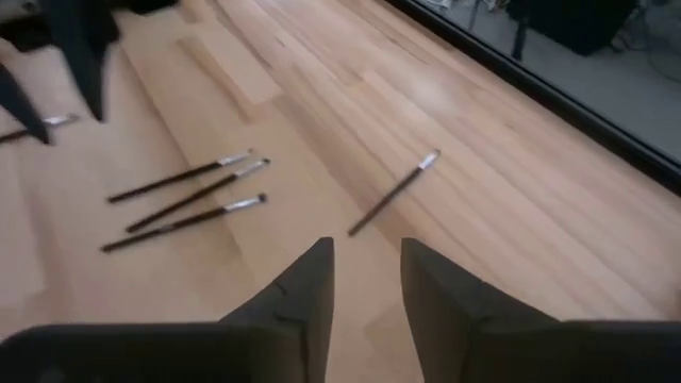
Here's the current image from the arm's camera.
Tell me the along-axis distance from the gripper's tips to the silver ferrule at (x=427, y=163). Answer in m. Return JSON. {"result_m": 0.246}
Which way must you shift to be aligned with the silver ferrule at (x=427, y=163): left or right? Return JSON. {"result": "right"}
